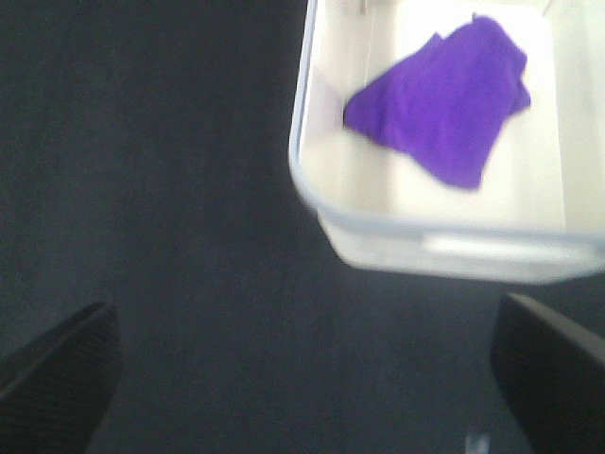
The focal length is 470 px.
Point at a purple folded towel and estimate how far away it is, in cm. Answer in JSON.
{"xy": [444, 100], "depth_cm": 45.4}
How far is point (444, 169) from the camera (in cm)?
44.8
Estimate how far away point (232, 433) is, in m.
0.411
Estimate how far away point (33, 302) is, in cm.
46.0
